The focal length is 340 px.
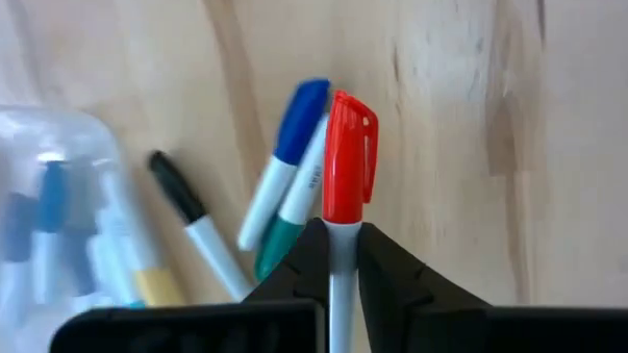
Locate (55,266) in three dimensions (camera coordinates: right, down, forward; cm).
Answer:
(-13.8, 4.8, 17.8)

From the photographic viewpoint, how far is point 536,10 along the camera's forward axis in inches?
4.57

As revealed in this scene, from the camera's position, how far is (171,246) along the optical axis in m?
0.17

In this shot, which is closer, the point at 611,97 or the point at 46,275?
the point at 611,97

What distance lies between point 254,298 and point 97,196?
0.14m

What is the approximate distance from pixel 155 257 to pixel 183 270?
0.050ft

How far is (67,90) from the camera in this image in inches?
6.24

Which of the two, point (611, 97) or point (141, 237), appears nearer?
point (611, 97)

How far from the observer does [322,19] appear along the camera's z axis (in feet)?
0.43

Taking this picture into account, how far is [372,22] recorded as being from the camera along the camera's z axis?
0.13m

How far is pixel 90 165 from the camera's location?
0.16 m

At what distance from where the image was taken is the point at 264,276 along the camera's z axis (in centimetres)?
15.8

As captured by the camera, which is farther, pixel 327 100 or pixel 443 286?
pixel 327 100

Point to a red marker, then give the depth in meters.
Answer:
(347,185), 0.089 meters

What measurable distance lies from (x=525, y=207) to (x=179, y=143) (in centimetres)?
15.2

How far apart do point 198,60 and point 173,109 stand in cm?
2.5

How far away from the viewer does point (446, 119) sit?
130mm

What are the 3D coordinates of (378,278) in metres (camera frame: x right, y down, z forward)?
(0.014, 0.023, 0.075)
